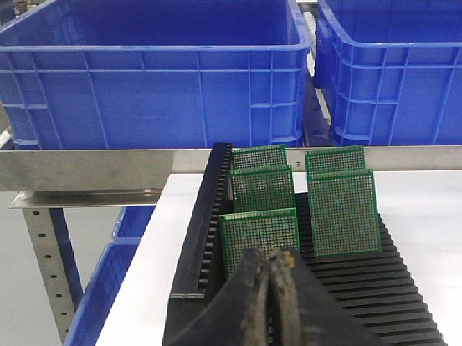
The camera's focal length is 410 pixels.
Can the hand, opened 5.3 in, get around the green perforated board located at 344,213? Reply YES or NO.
YES.
